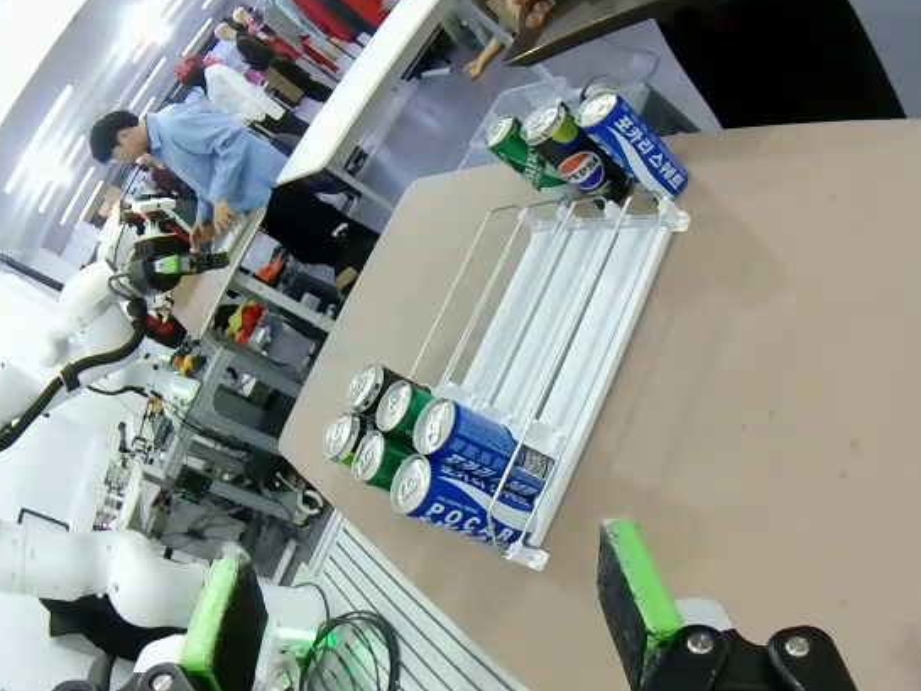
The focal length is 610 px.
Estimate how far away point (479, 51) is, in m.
3.90
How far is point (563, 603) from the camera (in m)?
0.52
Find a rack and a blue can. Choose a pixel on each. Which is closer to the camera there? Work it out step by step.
Rack: pixel (536, 374), depth ≈ 66.0 cm
Blue can: pixel (455, 436), depth ≈ 50.5 cm
Depths: 50.5 < 66.0
Closer: blue can
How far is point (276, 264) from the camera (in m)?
4.00
